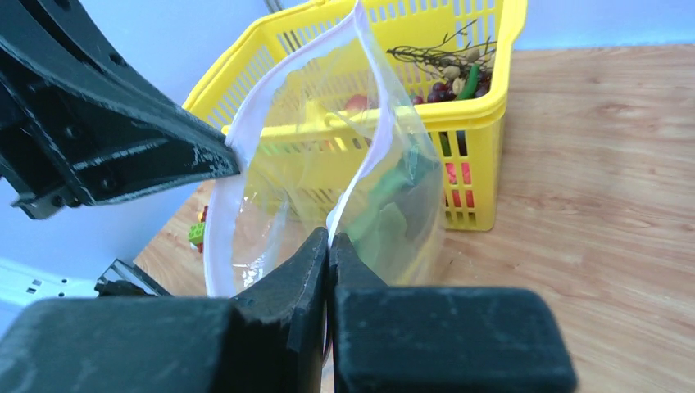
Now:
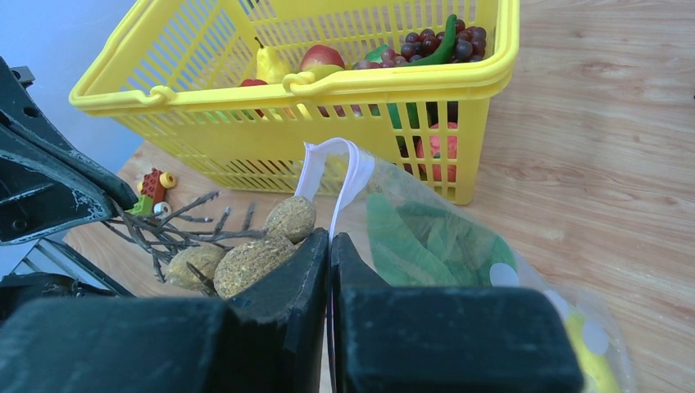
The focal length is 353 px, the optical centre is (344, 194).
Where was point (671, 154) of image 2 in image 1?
[688, 185]
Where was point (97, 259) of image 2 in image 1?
[160, 278]
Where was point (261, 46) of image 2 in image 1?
[309, 98]
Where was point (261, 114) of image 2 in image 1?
[306, 146]
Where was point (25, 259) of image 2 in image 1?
[102, 277]
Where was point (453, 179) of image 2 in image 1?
[472, 205]
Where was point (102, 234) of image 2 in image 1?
[166, 257]
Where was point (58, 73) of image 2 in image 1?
hidden
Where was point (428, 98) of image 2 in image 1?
[439, 129]
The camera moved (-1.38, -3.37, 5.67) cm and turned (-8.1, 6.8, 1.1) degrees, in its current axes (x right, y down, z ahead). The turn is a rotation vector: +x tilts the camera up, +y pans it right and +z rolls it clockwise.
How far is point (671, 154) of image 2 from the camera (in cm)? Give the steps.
Match in image 1: (688, 185)
Lens distortion: small
Without the rotation = (688, 185) rotated by (8.1, -6.8, -1.1) degrees = (618, 132)
Parallax in x = 618 − 671 = -53 px
Pixels from centre = 618 − 344 = 274 px
Depth = (focal length × move right − pixels from centre × move ahead) / parallax = (353 × (-1.38) − 274 × 5.67) / (-53) = (-487.14 − 1553.58) / (-53) = -2040.72 / (-53) = 38.5 cm
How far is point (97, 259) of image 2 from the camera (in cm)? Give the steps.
Match in image 1: (160, 278)
Lens distortion: small
Without the rotation = (160, 278) rotated by (8.1, -6.8, -1.1) degrees = (110, 235)
Parallax in y = 235 − 259 = -24 px
Pixels from centre = 235 − 194 = 41 px
Depth = (focal length × move down − pixels from centre × move ahead) / parallax = (353 × (-3.37) − 41 × 5.67) / (-24) = (-1189.61 − 232.47) / (-24) = -1422.08 / (-24) = 59.3 cm
